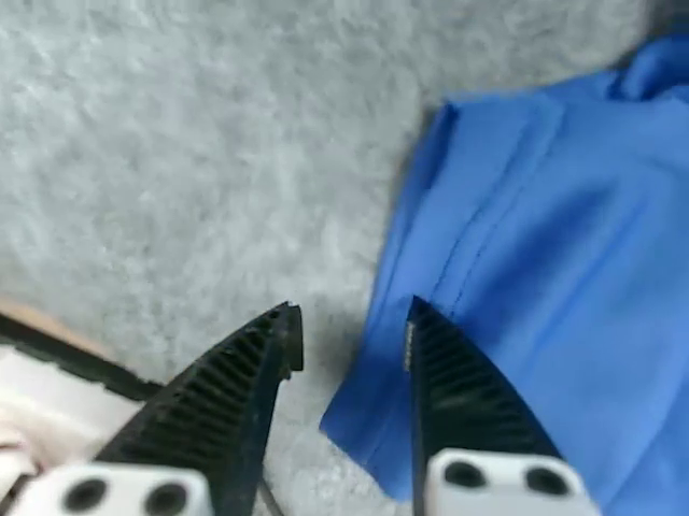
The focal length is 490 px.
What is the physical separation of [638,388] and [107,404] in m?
0.15

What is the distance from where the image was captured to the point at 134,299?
0.466ft

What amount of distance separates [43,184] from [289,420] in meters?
0.10

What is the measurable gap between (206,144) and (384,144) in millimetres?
42

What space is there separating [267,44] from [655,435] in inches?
5.24

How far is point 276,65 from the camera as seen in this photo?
0.10 meters

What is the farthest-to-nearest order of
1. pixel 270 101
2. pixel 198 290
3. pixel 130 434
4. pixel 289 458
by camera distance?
pixel 289 458 → pixel 198 290 → pixel 270 101 → pixel 130 434

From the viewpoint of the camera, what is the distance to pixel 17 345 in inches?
5.74

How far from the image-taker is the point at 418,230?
11.9 cm

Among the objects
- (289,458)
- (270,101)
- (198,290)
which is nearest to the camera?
(270,101)

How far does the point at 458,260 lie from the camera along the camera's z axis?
117 millimetres

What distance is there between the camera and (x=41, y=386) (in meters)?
0.14

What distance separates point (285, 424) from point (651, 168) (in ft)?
0.42

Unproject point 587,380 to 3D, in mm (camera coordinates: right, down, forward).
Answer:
(61, 32, 121)

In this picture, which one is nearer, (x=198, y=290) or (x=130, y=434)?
(x=130, y=434)

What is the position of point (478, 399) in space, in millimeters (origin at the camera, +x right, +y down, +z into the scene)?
(27, 28, 94)

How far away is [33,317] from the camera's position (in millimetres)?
150

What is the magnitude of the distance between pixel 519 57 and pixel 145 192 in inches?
3.61

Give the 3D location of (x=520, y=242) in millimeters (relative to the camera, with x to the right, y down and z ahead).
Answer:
(42, -2, 113)

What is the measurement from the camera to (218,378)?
100 millimetres

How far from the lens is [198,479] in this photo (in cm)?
7.4

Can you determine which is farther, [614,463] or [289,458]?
[289,458]

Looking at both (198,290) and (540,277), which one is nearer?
(540,277)
